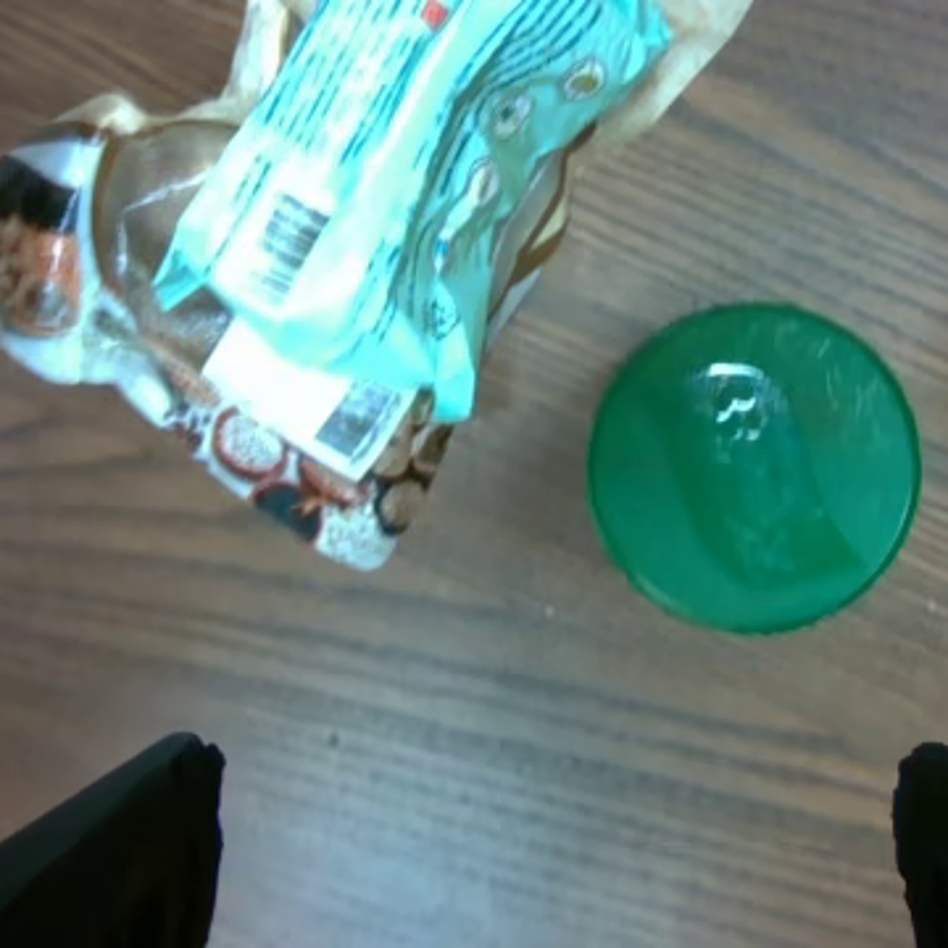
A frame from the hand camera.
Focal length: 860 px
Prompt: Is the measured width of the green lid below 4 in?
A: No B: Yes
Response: B: Yes

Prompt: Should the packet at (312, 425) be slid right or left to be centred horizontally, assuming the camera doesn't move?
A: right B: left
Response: A: right

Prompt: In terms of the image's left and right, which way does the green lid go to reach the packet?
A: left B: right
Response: A: left

